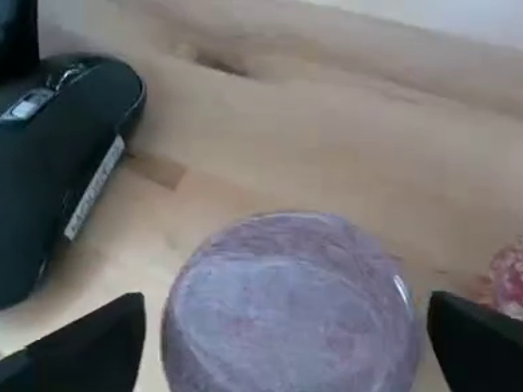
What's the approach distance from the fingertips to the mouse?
0.054 m more.
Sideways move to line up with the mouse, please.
Maybe 0.094 m left.
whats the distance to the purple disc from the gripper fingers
It's 0.013 m.
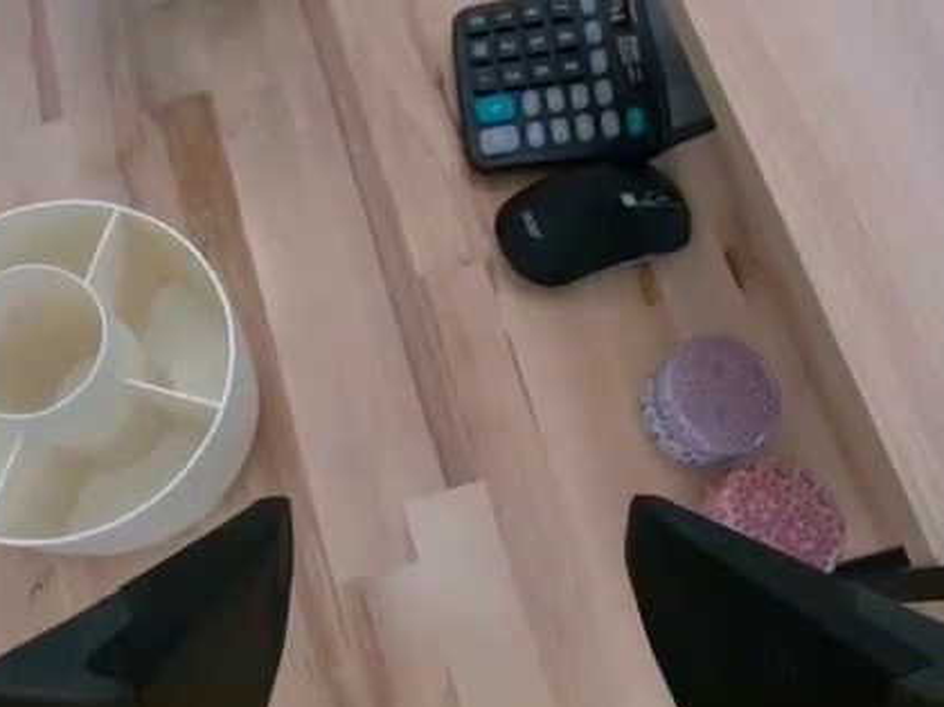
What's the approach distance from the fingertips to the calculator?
0.379 m more.
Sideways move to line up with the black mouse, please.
Maybe 0.092 m right.
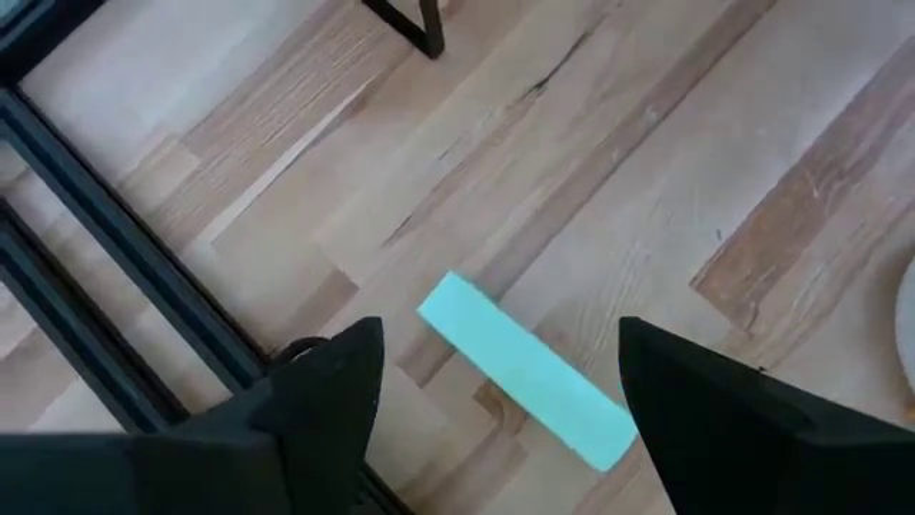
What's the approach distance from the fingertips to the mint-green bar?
0.079 m more.
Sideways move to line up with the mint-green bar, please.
Maybe 0.019 m right.
